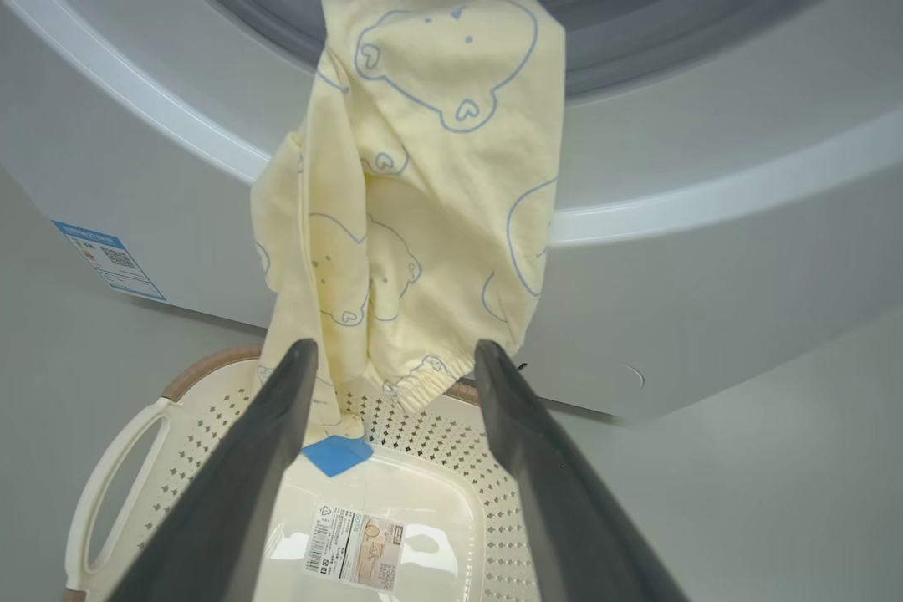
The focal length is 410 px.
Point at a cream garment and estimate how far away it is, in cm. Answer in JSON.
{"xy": [403, 189], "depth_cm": 21.1}
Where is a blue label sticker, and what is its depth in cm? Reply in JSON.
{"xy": [102, 249], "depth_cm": 35.8}
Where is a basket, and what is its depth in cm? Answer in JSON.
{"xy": [433, 486], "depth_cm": 38.9}
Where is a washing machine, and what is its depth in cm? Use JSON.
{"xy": [742, 239], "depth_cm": 20.3}
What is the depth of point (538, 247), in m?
0.21
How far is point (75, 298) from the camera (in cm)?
44.3
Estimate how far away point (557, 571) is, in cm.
6.0
